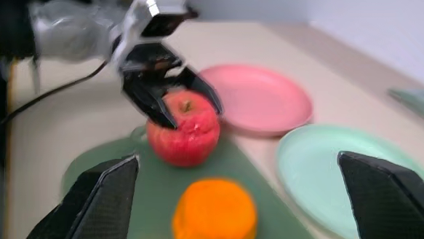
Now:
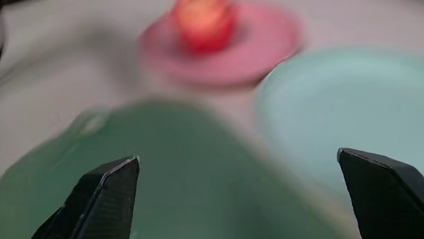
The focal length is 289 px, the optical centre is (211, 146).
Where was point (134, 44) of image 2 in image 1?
hidden
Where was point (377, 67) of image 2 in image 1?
[366, 147]
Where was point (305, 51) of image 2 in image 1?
[315, 122]
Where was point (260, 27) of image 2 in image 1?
[283, 95]
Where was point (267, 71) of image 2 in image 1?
[285, 131]
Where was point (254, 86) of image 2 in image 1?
[274, 139]
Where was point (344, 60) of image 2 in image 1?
[343, 137]
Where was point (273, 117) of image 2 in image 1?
[287, 165]
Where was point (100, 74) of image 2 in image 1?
hidden
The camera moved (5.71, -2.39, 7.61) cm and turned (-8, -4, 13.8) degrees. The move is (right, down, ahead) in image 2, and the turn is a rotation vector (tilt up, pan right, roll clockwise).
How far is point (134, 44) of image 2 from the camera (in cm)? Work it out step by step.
In image 1: hidden, so can't triangulate
Depth by eye: about 38.7 cm
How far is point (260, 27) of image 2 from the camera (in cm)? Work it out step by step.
In image 1: (283, 95)
Lens distortion: small
Corrected for the turn = (283, 95) rotated by (8, 4, -13.8) degrees = (288, 32)
Shift in x = 288 - 260 = 28 px
Pixels from centre = 288 - 211 = 77 px
Depth = (focal length * move right - pixels from centre * move ahead) / shift = (289 * 5.71 - 77 * 7.61) / 28 = (1650.19 - 585.97) / 28 = 1064.22 / 28 = 38.0 cm
